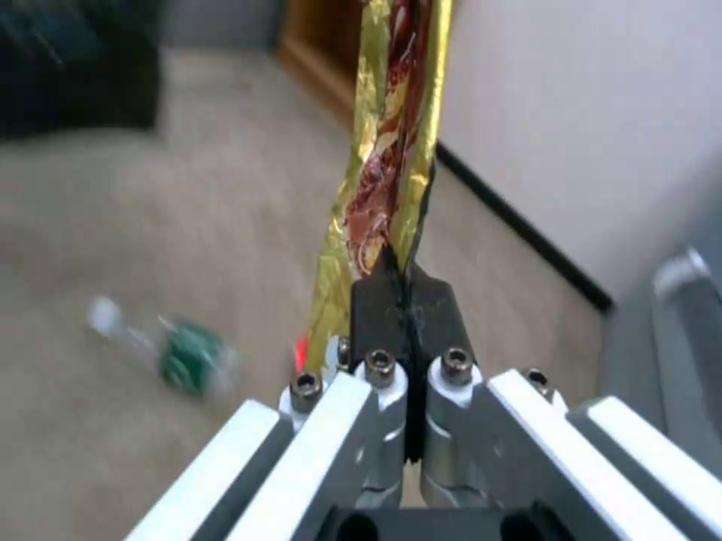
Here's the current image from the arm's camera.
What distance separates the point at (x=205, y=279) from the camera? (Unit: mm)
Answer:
587 millimetres
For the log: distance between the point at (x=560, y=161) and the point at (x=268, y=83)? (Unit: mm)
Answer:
926 millimetres
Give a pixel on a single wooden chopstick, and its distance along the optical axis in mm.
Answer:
not in the image
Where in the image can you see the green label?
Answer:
(x=180, y=355)
